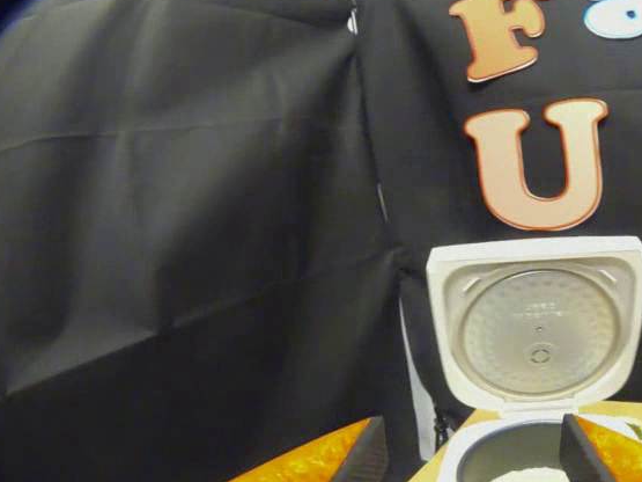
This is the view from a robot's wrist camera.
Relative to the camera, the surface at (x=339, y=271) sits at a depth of 89 cm.
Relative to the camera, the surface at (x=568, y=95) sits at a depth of 56 cm.
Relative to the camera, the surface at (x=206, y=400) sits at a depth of 66 cm.
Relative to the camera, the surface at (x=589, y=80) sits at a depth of 51 cm.
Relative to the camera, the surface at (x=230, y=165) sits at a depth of 74 cm.
